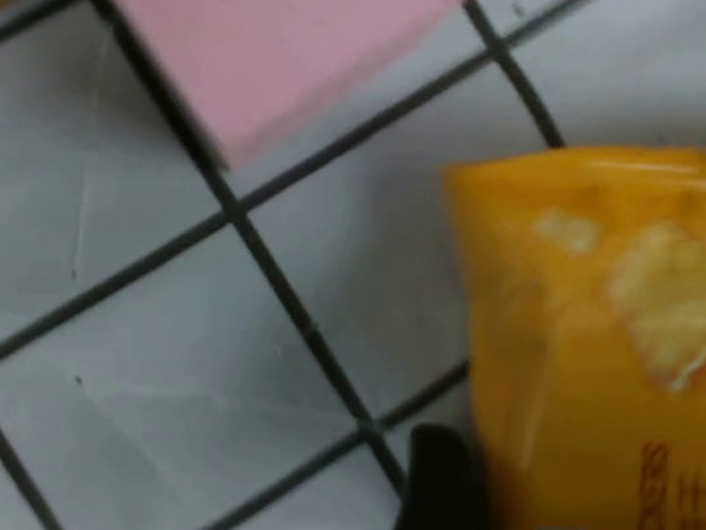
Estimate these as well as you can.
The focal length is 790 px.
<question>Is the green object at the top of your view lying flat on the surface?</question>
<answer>The object at the top is pink, not green.</answer>
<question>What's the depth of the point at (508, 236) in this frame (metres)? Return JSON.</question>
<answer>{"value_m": 0.112}</answer>
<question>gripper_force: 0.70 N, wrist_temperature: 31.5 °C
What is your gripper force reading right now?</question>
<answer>My gripper force reads 0.70 N.</answer>
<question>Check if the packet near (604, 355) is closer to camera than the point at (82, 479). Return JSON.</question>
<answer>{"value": true}</answer>
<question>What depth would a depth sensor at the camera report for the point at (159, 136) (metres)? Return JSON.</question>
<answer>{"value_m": 0.132}</answer>
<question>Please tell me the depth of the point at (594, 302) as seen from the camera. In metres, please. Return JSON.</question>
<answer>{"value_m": 0.106}</answer>
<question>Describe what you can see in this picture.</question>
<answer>A shiny orange-yellow packet and part of a pink object lie on a pale surface marked with a grid of dark lines, with a small dark shape at the bottom edge.</answer>
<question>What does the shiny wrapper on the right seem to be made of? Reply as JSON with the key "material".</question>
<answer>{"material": "plastic"}</answer>
